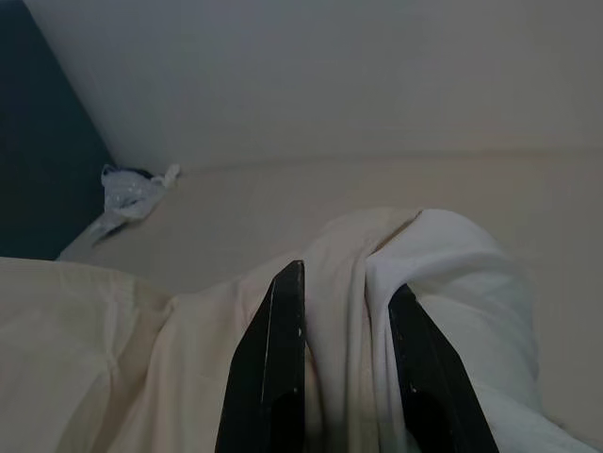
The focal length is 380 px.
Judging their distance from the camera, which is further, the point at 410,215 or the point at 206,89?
the point at 206,89

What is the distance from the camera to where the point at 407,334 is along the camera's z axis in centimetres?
7.8

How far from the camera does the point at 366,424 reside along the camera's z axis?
0.247ft

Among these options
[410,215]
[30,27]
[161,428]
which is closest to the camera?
[161,428]

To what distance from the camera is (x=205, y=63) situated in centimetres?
88.1

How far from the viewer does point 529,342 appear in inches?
5.34

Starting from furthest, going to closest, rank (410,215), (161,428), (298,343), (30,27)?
(30,27), (410,215), (161,428), (298,343)

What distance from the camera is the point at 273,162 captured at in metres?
0.994

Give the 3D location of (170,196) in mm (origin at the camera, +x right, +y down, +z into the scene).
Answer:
(-358, -65, 1037)

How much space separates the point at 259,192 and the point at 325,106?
253 mm

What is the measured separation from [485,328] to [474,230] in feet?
0.130

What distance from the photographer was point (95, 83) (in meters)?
0.974

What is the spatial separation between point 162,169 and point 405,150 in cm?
68.1

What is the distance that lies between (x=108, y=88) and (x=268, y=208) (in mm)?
536

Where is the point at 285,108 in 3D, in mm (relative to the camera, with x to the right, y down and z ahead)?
(-37, -265, 898)

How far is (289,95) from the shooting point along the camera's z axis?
882mm

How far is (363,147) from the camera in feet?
2.992

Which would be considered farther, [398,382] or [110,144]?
[110,144]

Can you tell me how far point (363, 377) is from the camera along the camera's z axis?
80 millimetres

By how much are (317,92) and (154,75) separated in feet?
1.319

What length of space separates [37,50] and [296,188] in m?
0.682

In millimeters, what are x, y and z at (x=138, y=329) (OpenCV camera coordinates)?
(-66, 44, 153)

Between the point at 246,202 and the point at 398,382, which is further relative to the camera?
the point at 246,202
